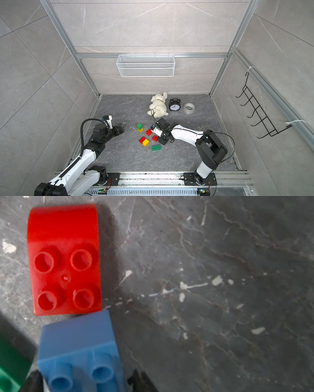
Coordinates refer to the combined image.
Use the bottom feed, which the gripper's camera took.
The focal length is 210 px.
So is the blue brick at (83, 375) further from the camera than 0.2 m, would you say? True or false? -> false
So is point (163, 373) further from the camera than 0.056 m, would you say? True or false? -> true
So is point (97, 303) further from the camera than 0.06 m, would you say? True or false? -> true
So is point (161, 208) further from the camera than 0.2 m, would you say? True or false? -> false
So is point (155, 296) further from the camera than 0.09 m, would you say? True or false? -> true
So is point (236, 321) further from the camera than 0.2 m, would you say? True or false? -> false
